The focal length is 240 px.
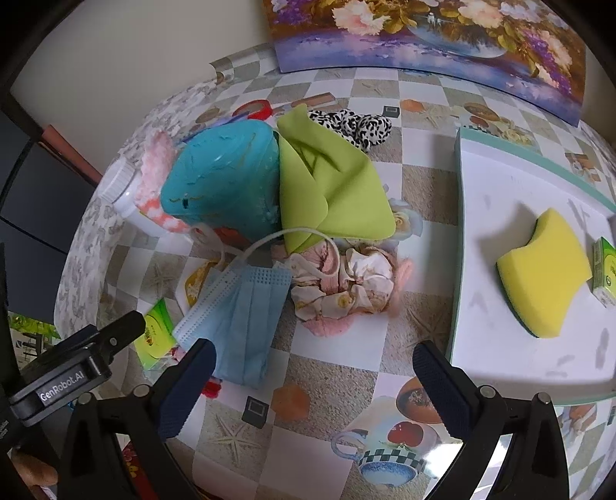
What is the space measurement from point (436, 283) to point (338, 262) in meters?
0.077

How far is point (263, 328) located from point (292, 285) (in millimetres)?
37

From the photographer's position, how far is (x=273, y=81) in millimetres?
315

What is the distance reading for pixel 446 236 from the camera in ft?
0.555

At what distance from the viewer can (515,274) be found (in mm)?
121

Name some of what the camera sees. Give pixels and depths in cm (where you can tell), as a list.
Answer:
- yellow sponge (546, 273)
- pale blue pleated face mask (246, 319): 15.2 cm
- white rectangular tray (500, 357): 12.7 cm

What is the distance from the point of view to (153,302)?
0.218 meters

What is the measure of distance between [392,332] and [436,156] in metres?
0.176

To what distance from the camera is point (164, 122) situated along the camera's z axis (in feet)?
1.249

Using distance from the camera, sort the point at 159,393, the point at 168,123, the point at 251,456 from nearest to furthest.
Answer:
the point at 159,393, the point at 251,456, the point at 168,123

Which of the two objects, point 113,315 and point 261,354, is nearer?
point 261,354

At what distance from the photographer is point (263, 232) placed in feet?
0.565

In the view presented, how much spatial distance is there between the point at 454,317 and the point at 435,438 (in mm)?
94

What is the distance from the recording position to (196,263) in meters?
0.218

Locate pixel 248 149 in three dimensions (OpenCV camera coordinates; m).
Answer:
(-0.040, -0.076, 0.130)

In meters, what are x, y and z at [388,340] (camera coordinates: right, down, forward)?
(0.054, 0.050, 0.157)

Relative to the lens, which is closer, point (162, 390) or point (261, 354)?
point (162, 390)

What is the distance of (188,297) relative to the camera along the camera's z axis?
7.40 inches
